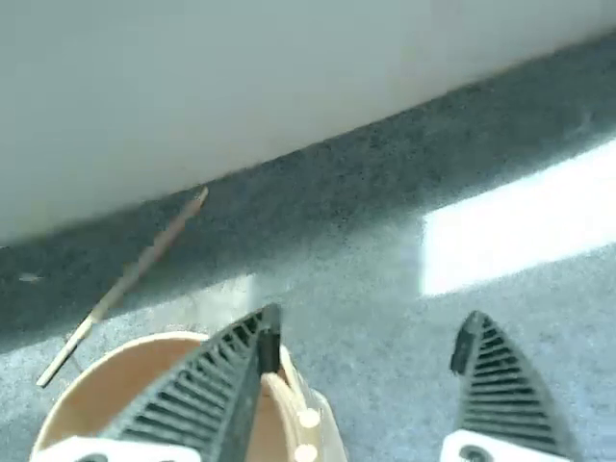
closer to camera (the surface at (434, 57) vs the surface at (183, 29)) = the surface at (183, 29)
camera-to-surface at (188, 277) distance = 37.0 centimeters
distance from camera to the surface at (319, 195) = 38.5 centimeters
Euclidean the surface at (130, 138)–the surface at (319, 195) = 15.8 centimeters
